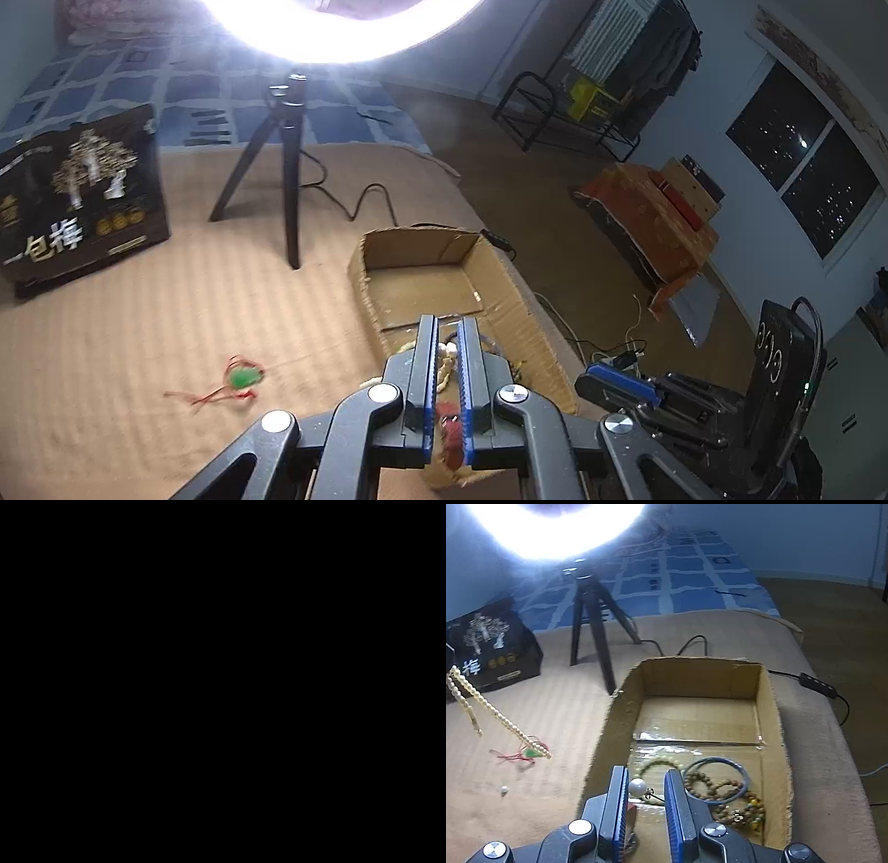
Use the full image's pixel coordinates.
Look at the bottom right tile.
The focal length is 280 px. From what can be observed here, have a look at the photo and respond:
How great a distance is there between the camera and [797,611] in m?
1.254

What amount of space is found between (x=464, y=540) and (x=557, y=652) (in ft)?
2.636

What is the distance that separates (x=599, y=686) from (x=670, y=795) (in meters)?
0.354

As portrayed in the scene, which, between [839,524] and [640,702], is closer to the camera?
[640,702]

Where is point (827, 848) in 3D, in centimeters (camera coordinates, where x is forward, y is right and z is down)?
(21.5, 17.1, 16.4)

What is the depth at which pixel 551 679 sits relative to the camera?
0.464 metres

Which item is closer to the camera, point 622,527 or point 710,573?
point 622,527

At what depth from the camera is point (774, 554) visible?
59.32 inches

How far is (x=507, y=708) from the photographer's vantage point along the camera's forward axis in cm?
41.6

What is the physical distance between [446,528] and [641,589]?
2.599 feet

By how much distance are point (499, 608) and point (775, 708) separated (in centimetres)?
44.8

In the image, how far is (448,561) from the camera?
2.330 ft

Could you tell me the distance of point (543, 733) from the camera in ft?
1.209

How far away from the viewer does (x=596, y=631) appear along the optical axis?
399 millimetres

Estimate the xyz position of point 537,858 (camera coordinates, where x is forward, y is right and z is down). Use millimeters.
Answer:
(59, -34, 48)

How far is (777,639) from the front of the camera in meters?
0.498

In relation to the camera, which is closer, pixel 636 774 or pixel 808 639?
pixel 636 774
